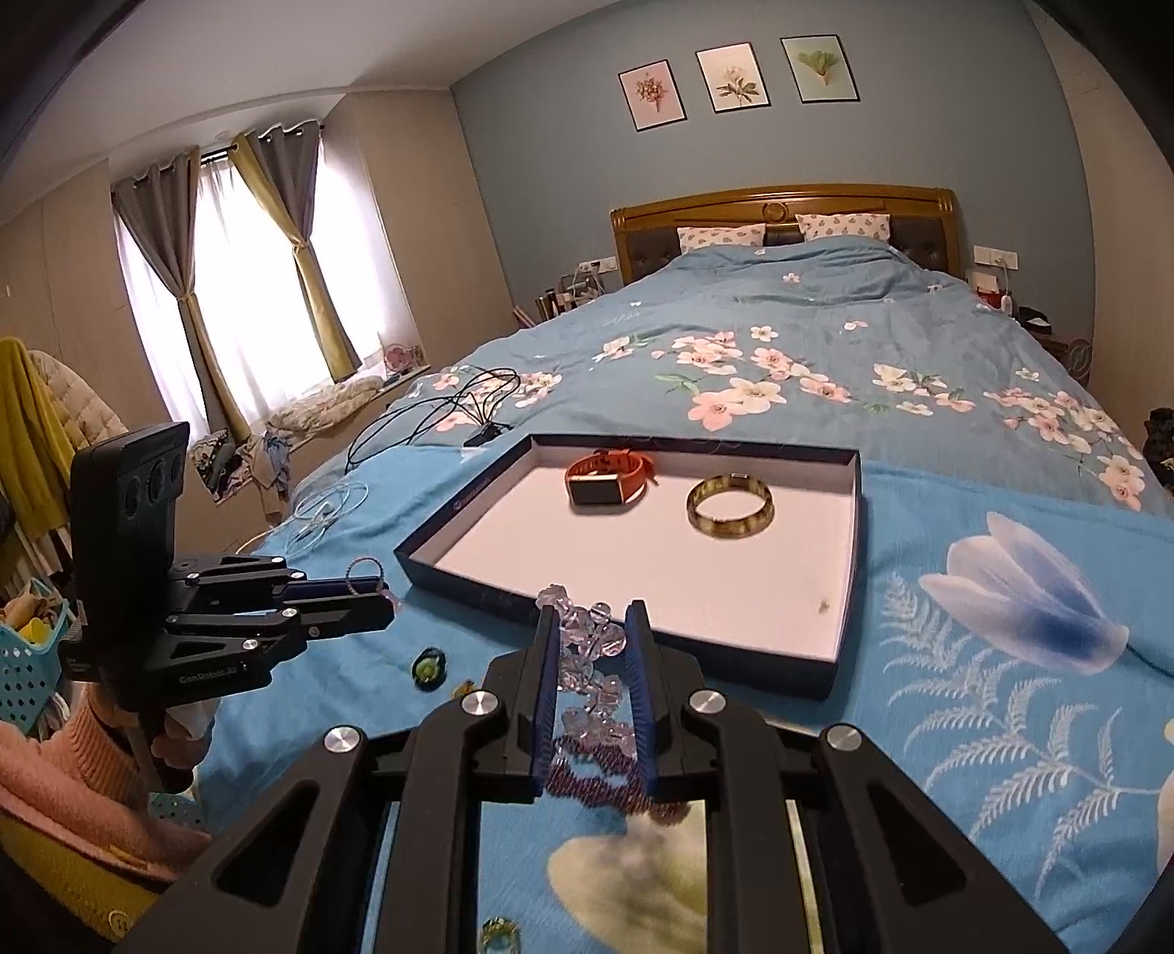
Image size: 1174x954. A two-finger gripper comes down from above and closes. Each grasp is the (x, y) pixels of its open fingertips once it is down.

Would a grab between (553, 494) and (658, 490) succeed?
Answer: Yes

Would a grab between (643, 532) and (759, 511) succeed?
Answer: No

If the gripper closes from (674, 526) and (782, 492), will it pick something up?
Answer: Yes

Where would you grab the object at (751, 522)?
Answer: [[673, 510], [787, 502]]

